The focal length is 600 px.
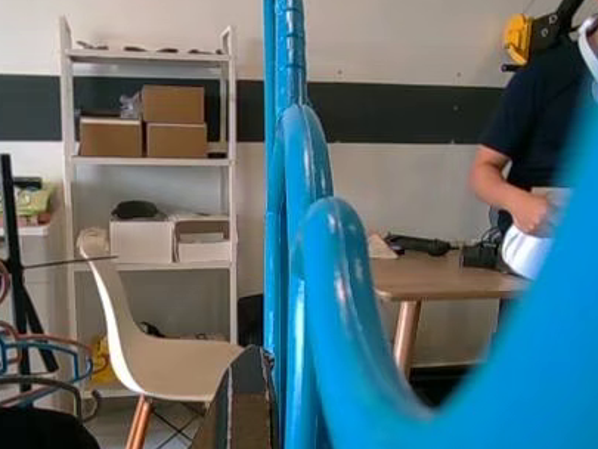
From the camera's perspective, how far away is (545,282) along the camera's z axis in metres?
0.05

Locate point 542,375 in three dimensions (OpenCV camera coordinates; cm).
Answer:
(2.0, 1.3, 5.0)

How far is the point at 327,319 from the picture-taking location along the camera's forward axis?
0.06 m

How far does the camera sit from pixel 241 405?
78mm

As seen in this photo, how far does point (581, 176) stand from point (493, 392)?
0.02 m

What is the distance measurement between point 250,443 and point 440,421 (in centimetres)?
2.8

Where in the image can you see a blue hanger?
[285, 214]

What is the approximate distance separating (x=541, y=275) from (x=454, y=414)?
0.01m

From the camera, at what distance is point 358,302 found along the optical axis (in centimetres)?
6.1

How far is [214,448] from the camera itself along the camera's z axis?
0.239ft

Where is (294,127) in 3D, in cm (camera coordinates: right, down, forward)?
(-0.1, -1.4, 8.9)

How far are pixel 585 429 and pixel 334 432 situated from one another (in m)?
0.02

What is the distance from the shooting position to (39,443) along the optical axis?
47.9 centimetres

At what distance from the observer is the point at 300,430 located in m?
0.06

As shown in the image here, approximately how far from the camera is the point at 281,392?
0.08m
